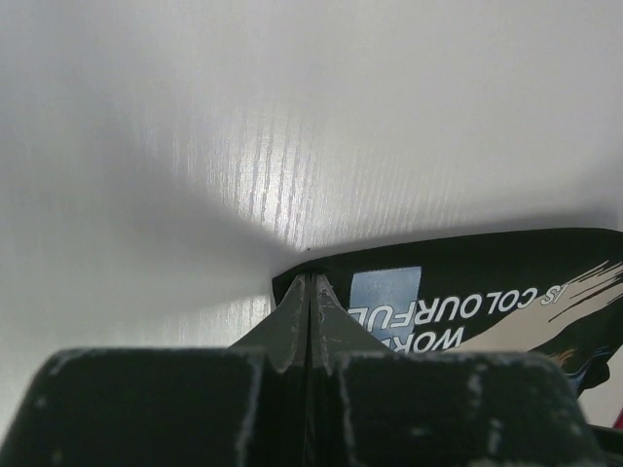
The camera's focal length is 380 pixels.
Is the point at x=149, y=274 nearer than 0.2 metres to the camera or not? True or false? True
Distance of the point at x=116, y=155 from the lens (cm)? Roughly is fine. Around 11 centimetres.
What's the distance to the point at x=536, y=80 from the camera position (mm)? Around 166 millimetres.
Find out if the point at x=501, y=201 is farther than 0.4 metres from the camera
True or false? False
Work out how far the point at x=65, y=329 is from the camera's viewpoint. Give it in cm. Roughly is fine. 12 centimetres from the camera.
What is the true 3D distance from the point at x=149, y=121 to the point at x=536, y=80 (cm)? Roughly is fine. They're about 16 centimetres apart.
